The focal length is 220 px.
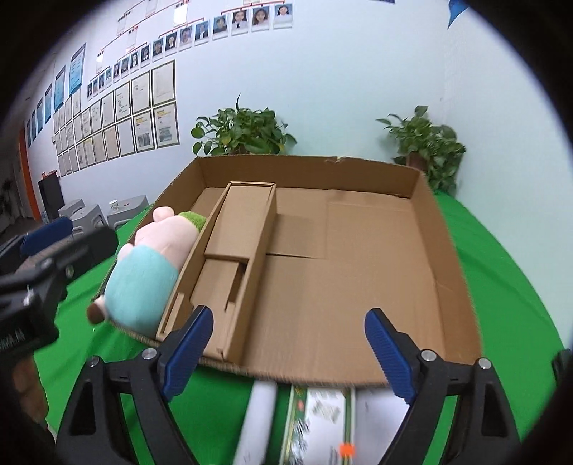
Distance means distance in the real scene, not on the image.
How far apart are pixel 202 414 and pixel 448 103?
55.14 inches

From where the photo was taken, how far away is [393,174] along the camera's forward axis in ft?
1.201

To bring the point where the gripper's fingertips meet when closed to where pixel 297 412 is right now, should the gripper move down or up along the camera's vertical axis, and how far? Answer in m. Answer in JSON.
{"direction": "down", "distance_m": 0.109}

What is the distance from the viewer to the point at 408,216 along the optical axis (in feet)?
1.177

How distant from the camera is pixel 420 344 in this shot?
0.218 metres

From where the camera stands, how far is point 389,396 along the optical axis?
0.544 ft

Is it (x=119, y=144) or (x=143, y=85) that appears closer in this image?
(x=143, y=85)

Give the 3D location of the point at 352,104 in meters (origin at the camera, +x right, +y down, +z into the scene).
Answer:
(0.341, -0.755, 0.949)

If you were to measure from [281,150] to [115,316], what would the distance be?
1089 mm

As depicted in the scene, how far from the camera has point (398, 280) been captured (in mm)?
280

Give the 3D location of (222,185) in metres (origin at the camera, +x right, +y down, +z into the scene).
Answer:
(-0.140, -0.133, 0.444)

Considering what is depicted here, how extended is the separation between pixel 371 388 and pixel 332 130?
1189mm

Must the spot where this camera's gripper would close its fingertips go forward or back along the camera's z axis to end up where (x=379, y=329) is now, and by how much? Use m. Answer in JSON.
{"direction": "back", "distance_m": 0.039}

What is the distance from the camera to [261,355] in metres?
0.229

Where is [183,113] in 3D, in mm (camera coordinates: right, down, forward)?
(-694, -885, 1139)

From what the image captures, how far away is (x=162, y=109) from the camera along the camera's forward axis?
1135 millimetres

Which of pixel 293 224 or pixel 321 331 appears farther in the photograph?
pixel 293 224

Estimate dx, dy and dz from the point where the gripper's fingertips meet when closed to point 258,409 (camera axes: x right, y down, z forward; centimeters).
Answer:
(-2.9, 11.0, 2.9)

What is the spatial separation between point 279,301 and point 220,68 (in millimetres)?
1373

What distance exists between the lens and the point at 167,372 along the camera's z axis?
59mm

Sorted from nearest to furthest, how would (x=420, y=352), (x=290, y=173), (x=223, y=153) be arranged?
(x=420, y=352) → (x=290, y=173) → (x=223, y=153)

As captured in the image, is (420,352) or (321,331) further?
(321,331)

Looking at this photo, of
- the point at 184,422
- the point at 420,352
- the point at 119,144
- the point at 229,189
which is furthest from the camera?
the point at 119,144

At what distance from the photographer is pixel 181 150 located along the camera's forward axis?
4.239ft

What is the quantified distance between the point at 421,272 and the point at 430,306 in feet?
0.187

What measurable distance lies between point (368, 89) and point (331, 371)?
1229mm

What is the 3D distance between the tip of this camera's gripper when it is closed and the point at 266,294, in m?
0.158
